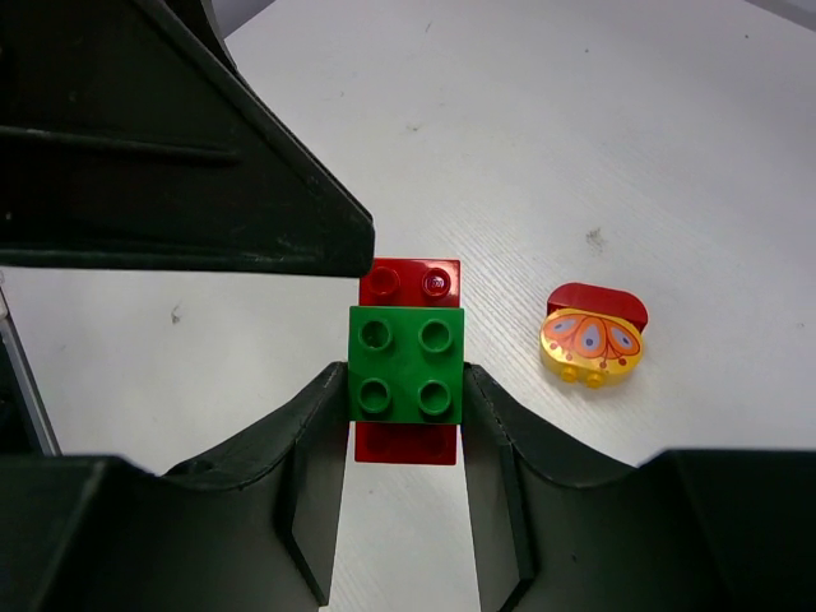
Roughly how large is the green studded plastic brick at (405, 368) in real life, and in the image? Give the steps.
True size ≈ 3.1 cm
Edges: (405, 422), (406, 308)
Size in the image = sqrt((406 - 405)^2 + (422 - 308)^2) = 114 px
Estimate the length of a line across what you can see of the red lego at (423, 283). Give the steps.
True size ≈ 3.0 cm
Edges: (360, 283), (459, 283)
Size in the image = 459 - 360 = 99 px
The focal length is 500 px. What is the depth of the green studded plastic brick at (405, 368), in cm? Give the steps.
Depth = focal length * true size / size in the image = 500 * 3.1 / 114 = 13.6 cm
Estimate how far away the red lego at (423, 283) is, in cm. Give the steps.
Depth = focal length * true size / size in the image = 500 * 3.0 / 99 = 15.2 cm
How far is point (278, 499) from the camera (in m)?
0.069
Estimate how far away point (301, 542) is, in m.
0.082
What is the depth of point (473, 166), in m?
0.427
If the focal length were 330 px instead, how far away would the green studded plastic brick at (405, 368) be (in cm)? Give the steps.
Depth = focal length * true size / size in the image = 330 * 3.1 / 114 = 9.0 cm
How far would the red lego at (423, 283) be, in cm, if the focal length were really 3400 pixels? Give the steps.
Depth = focal length * true size / size in the image = 3400 * 3.0 / 99 = 103.0 cm
